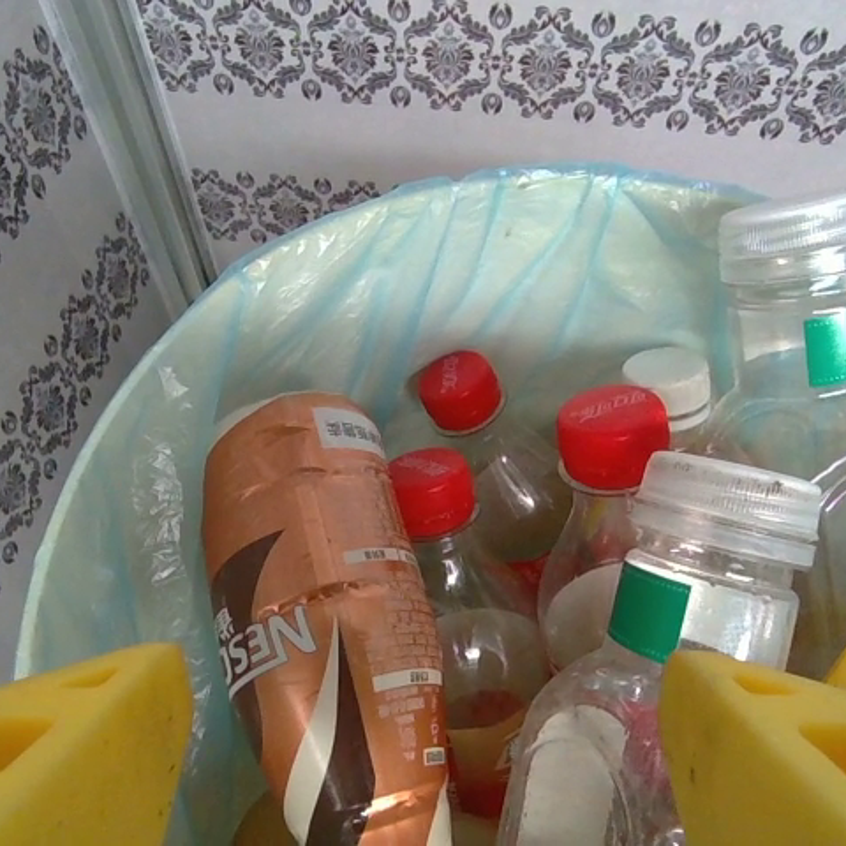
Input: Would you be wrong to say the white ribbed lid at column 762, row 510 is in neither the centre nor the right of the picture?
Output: Yes.
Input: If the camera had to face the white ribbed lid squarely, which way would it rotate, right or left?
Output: Right.
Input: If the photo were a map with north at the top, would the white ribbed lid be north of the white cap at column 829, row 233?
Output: No.
